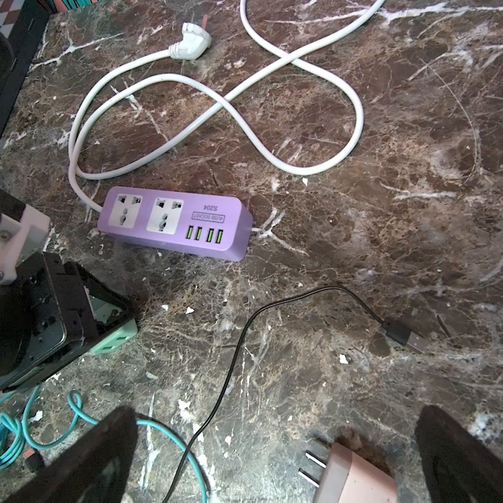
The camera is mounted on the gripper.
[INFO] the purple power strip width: 5.3 cm.
